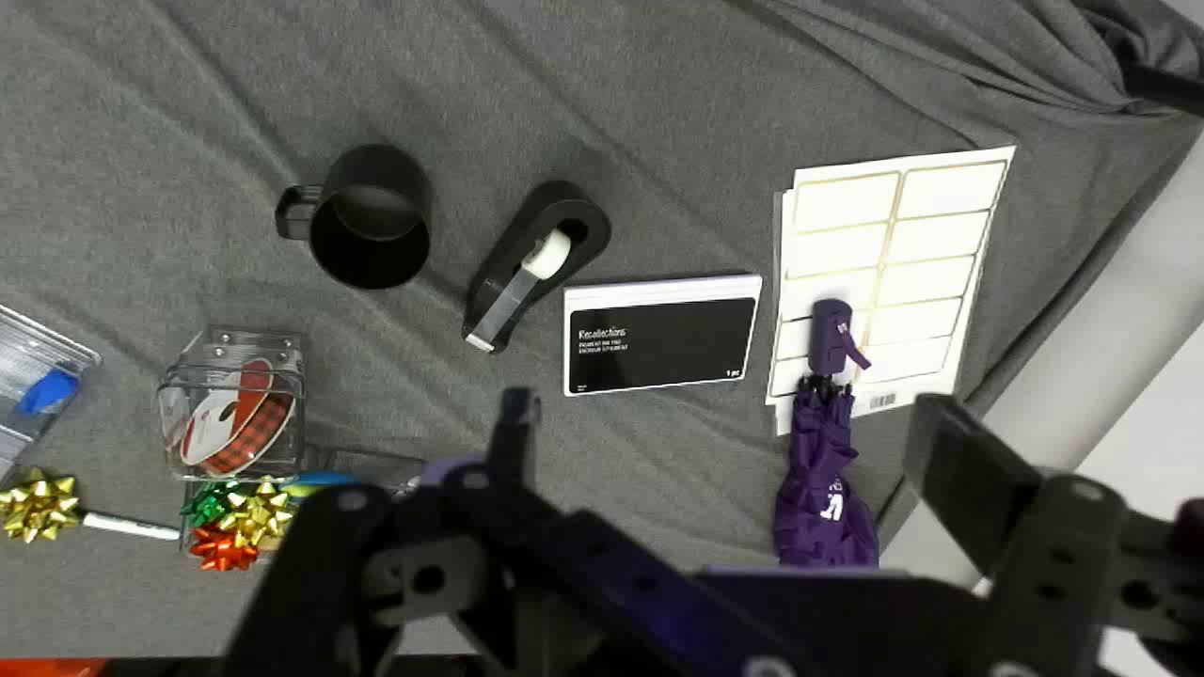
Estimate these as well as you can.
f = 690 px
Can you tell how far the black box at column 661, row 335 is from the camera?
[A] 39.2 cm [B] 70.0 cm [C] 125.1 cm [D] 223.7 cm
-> [B] 70.0 cm
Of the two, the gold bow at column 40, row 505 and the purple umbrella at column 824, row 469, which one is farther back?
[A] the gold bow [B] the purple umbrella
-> [B] the purple umbrella
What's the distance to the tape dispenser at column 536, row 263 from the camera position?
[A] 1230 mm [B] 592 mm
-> [B] 592 mm
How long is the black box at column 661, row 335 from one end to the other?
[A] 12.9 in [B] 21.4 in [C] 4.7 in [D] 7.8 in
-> [D] 7.8 in
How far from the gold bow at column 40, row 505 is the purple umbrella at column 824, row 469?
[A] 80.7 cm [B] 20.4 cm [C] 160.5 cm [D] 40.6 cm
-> [A] 80.7 cm
